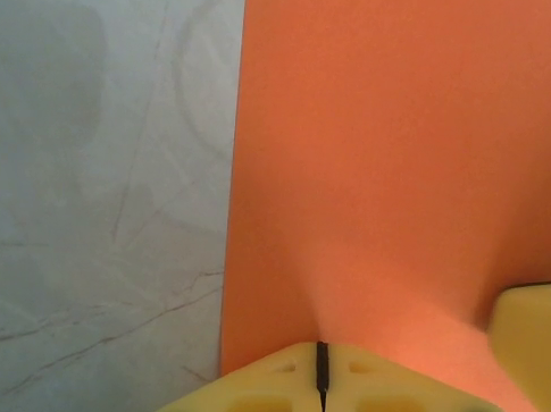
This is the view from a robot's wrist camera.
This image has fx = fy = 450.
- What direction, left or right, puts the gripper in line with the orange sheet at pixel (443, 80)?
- right
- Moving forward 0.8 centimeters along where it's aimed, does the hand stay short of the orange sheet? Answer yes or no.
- yes
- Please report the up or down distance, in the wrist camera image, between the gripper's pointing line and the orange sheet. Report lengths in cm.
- up 5.5 centimeters
